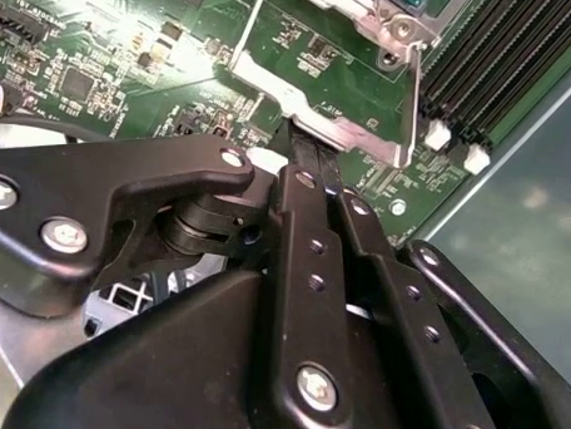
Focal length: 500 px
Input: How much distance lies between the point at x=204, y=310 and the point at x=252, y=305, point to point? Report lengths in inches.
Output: 0.4
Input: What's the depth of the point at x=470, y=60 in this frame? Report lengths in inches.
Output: 7.5
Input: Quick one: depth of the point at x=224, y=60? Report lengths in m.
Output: 0.190
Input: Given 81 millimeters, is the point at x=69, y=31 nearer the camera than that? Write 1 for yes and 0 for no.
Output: 0
